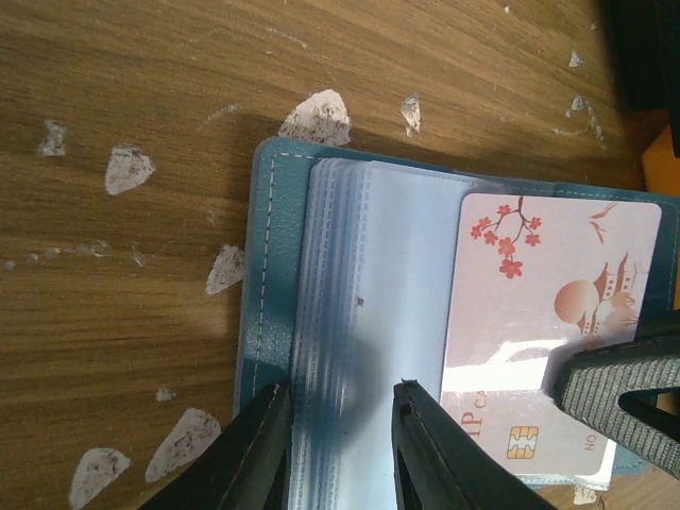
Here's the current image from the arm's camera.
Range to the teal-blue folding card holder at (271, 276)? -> around 0.09 metres
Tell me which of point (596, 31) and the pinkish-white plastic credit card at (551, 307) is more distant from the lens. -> point (596, 31)
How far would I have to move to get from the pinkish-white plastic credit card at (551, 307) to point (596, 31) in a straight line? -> around 0.11 metres
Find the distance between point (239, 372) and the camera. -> around 0.09 metres
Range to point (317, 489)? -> around 0.09 metres
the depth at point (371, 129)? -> around 0.10 metres
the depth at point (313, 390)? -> around 0.09 metres
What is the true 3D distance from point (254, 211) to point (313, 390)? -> around 0.04 metres
